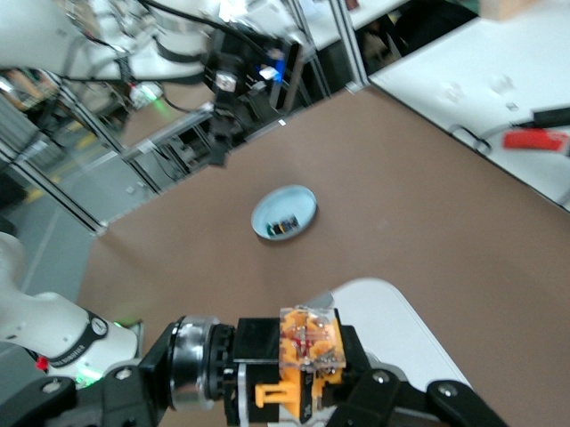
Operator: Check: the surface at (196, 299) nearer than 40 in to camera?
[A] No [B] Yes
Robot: [B]
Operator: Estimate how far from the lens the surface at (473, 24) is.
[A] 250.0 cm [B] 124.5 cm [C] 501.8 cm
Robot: [B]
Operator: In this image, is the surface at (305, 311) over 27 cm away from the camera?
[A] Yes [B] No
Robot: [B]
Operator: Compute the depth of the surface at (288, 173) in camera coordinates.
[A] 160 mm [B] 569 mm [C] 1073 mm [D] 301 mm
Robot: [C]
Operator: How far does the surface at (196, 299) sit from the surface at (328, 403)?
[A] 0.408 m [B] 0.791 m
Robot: [B]
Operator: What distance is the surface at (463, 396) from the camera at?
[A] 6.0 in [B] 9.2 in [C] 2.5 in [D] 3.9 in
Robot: [D]
